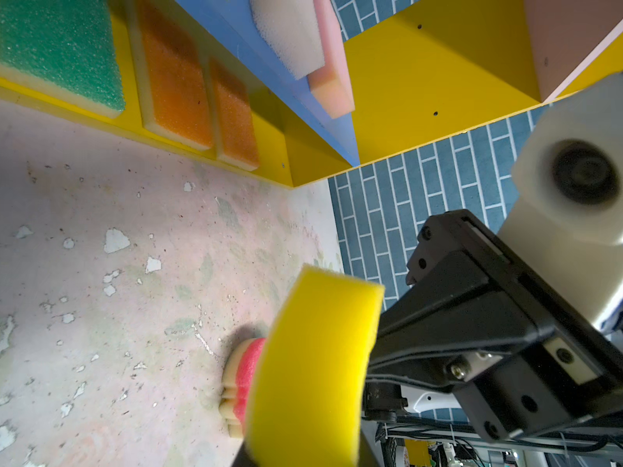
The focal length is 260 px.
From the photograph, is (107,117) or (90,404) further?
(107,117)

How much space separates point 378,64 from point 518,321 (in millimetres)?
472

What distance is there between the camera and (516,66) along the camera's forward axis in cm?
39.0

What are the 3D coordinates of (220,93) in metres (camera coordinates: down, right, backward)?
(-0.155, -0.110, -0.325)

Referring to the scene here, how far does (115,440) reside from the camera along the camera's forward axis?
17.5 centimetres

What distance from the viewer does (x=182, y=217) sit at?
0.274 m

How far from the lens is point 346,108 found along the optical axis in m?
0.320

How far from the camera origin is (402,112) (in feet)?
1.476

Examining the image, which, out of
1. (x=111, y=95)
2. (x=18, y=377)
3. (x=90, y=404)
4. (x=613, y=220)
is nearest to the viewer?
(x=613, y=220)

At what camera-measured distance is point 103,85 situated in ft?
0.638

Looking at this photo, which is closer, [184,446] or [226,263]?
[184,446]

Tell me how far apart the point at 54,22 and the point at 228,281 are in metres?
0.241

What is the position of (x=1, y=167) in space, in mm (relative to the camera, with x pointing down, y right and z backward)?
(-38, -191, -158)

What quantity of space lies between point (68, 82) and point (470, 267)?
0.258 m

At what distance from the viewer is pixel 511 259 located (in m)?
0.118

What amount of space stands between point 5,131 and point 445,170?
0.803 m

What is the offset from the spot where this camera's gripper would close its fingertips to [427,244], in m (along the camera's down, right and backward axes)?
(-0.052, 0.065, -0.052)

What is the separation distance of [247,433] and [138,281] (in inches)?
8.18

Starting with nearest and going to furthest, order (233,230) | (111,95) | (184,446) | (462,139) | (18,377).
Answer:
(18,377) < (111,95) < (184,446) < (233,230) < (462,139)

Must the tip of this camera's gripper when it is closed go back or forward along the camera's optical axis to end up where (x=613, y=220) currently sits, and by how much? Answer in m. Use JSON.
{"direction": "back", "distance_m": 0.021}

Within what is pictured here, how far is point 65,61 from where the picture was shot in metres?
0.175

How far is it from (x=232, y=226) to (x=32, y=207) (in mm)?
196

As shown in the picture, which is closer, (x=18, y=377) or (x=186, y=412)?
(x=18, y=377)

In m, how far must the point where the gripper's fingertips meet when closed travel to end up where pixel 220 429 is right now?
0.234

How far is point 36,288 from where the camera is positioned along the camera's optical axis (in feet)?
0.516

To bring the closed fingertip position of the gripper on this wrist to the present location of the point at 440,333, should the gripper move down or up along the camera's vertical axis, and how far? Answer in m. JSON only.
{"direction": "up", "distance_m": 0.022}

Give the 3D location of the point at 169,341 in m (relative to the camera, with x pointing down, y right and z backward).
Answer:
(0.094, -0.131, -0.230)
